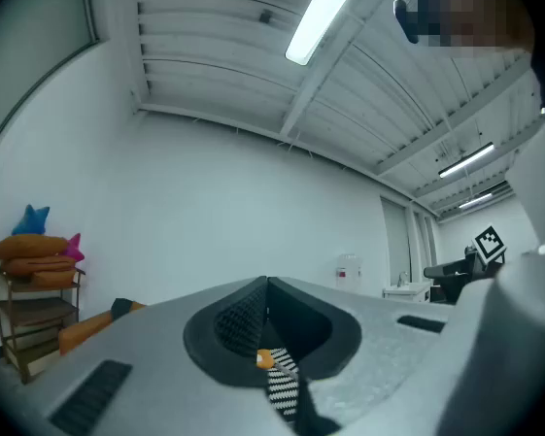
**How far away does point (219, 176) sit from the point where this was shot? Tell me briefly.**
Looks like 4.7 ft.

**How much distance separates the camera from point (244, 259)? Tell me briefly.**
Close to 4.3 ft.

**Hey, which is nearer the camera, point (389, 245) or point (222, 217)? Tell me briefly.**
Point (222, 217) sits closer.

**Compute the depth of point (278, 266) in camera coordinates. Tell me briefly.**
Looks like 4.6 ft.

**Camera-to-point (289, 215) range? Tell me briefly.**
Around 5.2 ft.

